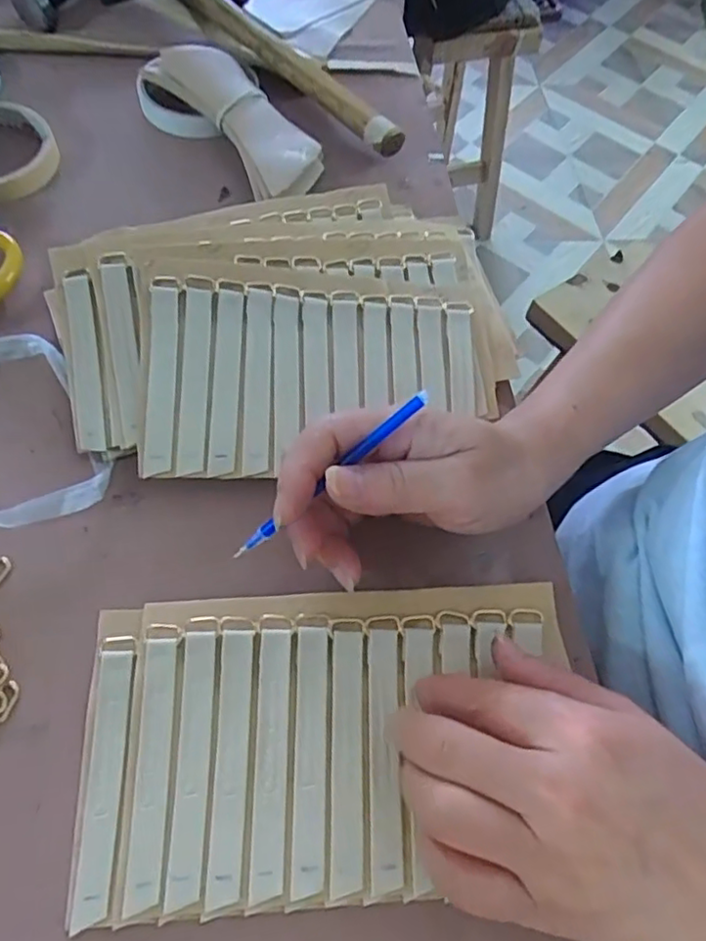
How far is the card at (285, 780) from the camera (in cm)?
26.6
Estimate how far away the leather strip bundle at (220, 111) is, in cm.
44.0
